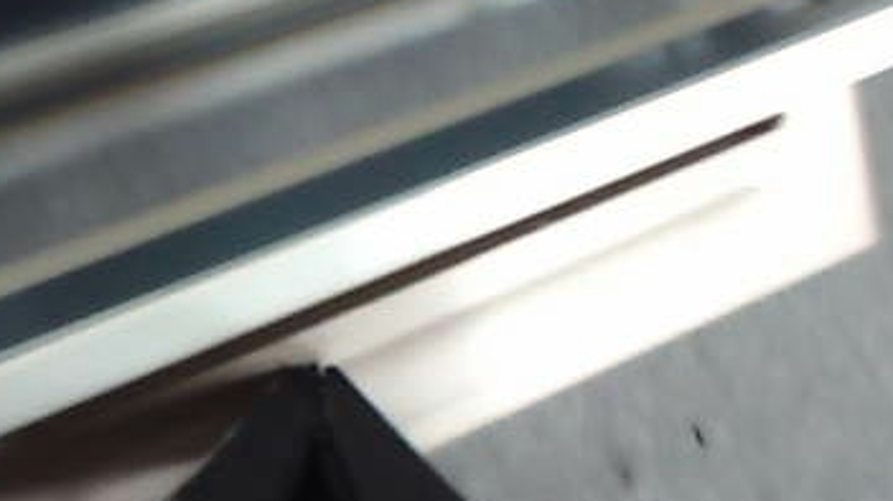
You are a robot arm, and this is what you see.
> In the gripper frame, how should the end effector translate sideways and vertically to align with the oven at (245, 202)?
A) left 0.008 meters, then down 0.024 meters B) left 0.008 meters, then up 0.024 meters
B) left 0.008 meters, then up 0.024 meters
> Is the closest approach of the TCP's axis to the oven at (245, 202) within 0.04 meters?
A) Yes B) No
A) Yes
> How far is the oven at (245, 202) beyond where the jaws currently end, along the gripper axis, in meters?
0.011 meters
